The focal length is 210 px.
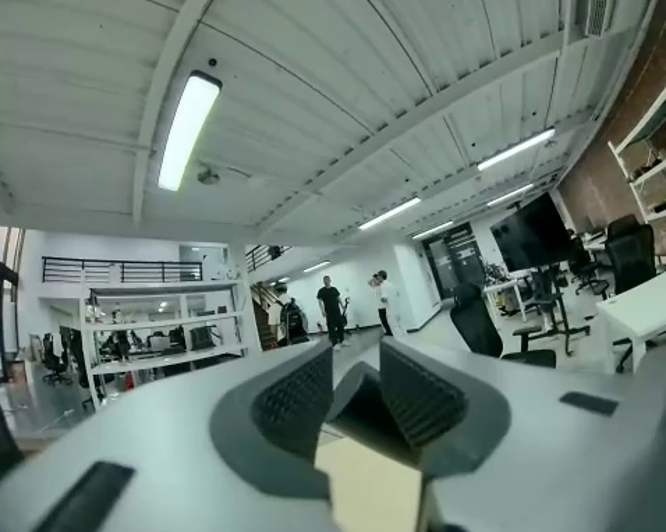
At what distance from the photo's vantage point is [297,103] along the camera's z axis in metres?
1.497

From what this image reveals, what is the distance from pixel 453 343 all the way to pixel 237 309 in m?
3.673

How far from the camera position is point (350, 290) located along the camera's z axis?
5859mm

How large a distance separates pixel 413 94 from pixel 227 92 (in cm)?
165.4

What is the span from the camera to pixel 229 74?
1090mm

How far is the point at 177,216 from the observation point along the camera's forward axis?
2.755 metres

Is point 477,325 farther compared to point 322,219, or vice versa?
point 322,219

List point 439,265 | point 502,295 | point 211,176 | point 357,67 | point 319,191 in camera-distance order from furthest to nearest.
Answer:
1. point 439,265
2. point 502,295
3. point 319,191
4. point 211,176
5. point 357,67

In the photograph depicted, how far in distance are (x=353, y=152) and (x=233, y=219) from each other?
7.352ft

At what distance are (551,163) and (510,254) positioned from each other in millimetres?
3533

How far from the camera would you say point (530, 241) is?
181.8cm

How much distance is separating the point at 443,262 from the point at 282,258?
4.449m

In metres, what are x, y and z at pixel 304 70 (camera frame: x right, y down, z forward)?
(-0.260, -1.444, 1.190)

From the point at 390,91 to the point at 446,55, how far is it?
60.0 centimetres

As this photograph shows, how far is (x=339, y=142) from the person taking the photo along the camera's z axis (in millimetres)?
2103

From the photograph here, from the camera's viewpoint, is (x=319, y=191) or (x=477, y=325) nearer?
(x=477, y=325)

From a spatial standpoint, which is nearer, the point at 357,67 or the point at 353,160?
the point at 357,67

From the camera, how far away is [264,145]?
1.923 m

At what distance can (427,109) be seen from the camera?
1.594m

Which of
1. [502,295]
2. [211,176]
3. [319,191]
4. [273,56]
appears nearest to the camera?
[273,56]

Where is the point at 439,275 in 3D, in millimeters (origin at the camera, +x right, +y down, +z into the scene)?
(2699, 284, 4994)

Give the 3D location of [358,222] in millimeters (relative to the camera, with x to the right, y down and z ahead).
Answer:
(595, -1024, 4828)

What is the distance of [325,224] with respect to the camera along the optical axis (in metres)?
4.525
